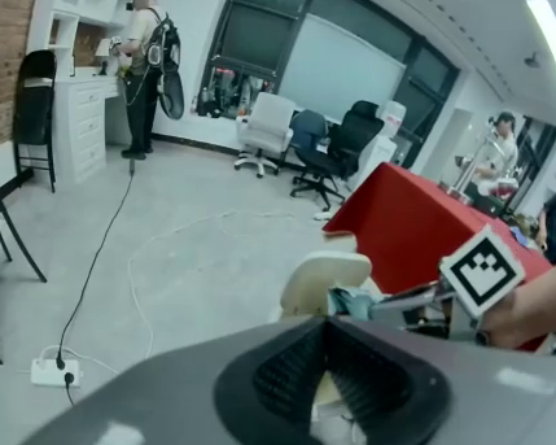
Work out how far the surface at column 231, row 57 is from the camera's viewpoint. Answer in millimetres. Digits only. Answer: 2023
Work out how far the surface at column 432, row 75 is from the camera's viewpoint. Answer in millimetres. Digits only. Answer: 2070
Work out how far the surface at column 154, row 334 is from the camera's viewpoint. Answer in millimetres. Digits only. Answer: 687
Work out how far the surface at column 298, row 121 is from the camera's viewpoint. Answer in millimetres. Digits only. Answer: 2198
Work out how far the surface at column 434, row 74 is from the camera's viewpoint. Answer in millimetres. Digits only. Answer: 2051
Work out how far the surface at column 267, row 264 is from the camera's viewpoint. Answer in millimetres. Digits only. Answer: 1136
